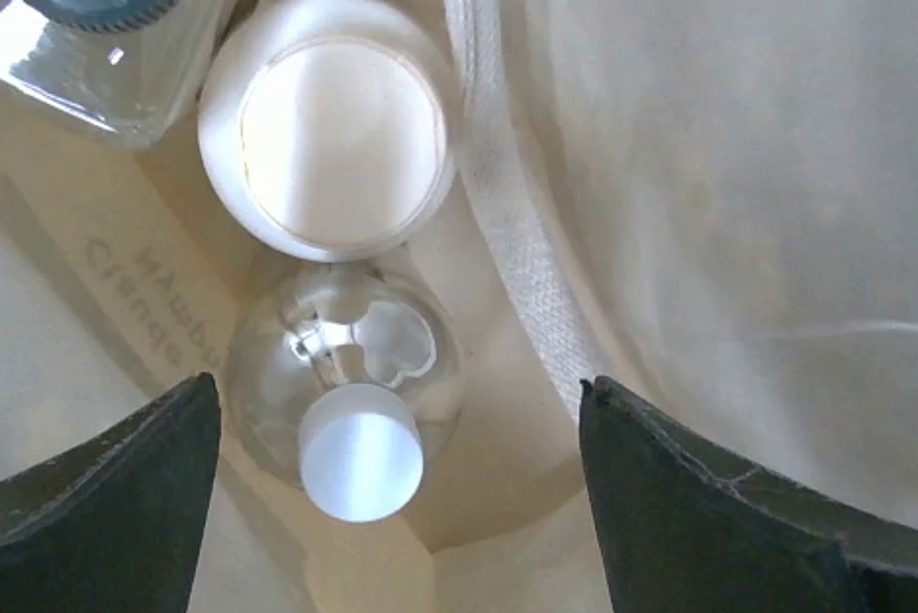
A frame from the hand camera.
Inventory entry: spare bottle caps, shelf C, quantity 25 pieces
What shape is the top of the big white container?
Its top is round.
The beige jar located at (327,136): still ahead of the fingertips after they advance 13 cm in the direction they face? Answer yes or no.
no
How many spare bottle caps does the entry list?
25 pieces
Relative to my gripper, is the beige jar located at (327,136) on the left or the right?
left
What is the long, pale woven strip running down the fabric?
A fabric strap
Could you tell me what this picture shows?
A dark two-fingered gripper reaches toward several containers sitting in what looks like a pale fabric bag.
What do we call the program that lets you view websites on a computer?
A web browser
